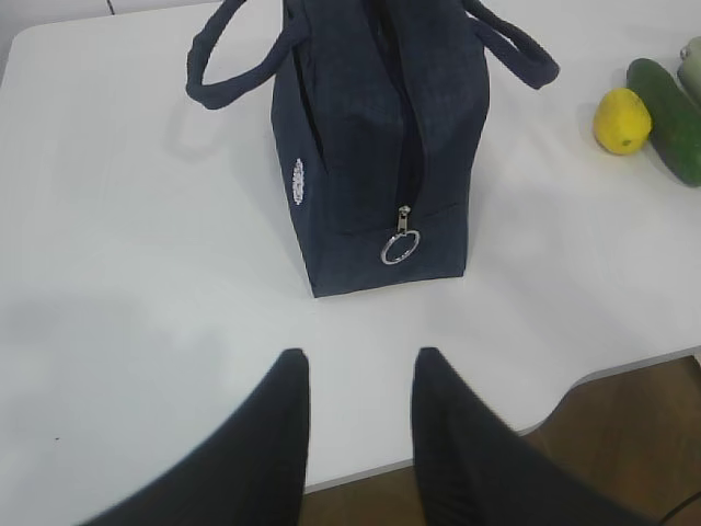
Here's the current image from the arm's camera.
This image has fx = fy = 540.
Tell me: the lunch bag at (371, 141) or the lemon at (622, 119), which is nearer the camera?
(A) the lunch bag
(B) the lemon
Answer:
A
how wide is the lemon at (622, 119), more than 1 inch?
(A) No
(B) Yes
Answer:
B
